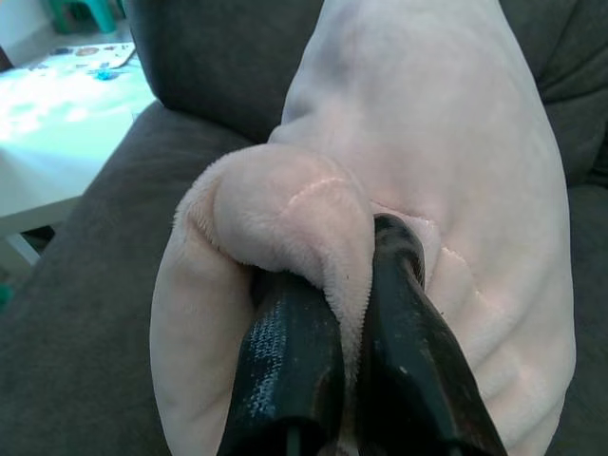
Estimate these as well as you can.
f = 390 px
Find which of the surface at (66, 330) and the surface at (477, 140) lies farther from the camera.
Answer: the surface at (66, 330)
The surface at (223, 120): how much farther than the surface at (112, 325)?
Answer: 22.4 centimetres
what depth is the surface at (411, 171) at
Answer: 11.1 centimetres
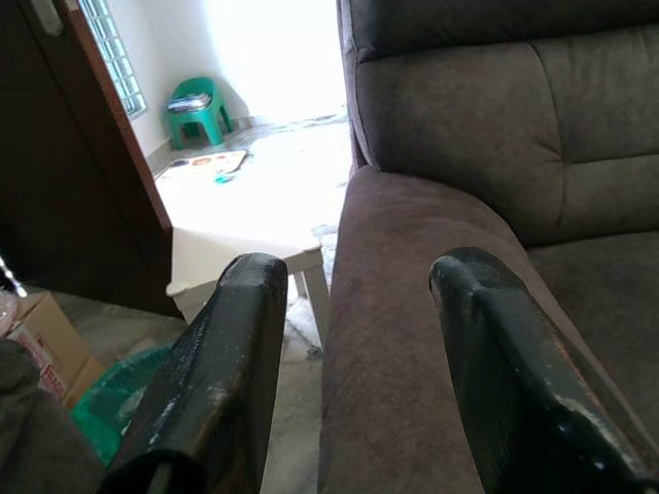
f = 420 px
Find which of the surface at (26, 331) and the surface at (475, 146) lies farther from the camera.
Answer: the surface at (26, 331)
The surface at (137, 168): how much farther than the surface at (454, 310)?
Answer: 91.9 centimetres
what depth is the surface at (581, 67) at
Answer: 62.7 centimetres
